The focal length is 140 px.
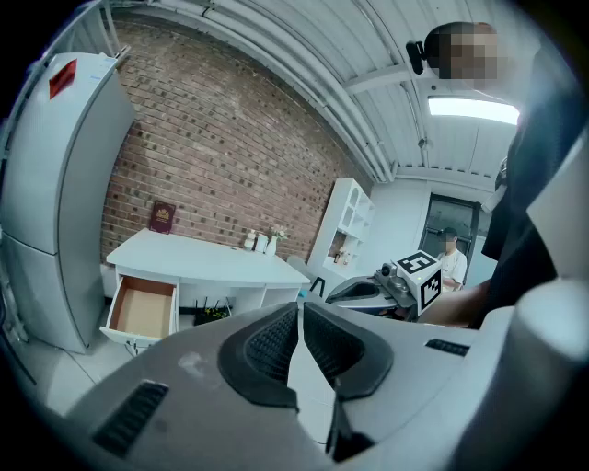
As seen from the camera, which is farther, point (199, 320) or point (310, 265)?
point (310, 265)

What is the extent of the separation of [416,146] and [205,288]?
3.375 meters

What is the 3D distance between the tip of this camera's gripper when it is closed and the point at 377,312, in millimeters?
143

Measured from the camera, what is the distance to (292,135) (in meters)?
1.290

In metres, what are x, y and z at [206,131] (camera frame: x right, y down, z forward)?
(-0.712, -0.820, 0.820)

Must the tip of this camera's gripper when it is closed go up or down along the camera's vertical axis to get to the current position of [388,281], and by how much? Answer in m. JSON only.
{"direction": "down", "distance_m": 0.023}

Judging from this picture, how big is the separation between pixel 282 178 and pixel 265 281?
1038 millimetres

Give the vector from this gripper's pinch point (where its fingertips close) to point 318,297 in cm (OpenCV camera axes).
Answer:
(23.1, 65.2, 139.9)

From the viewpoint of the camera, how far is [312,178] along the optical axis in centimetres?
161.1

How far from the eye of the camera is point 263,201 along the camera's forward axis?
4.296ft

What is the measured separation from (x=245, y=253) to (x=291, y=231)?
24.55 inches

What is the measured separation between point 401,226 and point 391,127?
1.641m

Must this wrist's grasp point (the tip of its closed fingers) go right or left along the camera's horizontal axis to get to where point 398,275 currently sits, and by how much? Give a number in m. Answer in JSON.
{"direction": "right", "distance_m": 0.161}

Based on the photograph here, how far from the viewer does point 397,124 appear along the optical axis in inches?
55.98

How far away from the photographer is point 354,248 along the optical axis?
2.157 meters

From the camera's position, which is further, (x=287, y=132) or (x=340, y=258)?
(x=340, y=258)

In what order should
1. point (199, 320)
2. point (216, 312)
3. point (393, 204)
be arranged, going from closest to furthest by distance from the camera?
1. point (199, 320)
2. point (216, 312)
3. point (393, 204)

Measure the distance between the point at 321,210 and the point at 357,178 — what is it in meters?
1.058

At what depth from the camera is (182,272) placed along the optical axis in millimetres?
531

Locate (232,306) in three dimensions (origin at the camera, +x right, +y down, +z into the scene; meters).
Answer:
(-0.645, 0.699, 1.215)

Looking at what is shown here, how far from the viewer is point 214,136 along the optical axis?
0.873 meters

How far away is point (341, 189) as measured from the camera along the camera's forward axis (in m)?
1.719

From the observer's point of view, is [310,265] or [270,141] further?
[310,265]

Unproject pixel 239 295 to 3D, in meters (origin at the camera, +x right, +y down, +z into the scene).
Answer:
(-0.533, 0.549, 1.167)

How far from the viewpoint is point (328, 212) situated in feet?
5.896

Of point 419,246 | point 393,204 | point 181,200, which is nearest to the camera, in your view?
point 181,200

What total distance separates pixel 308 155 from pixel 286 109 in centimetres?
57.2
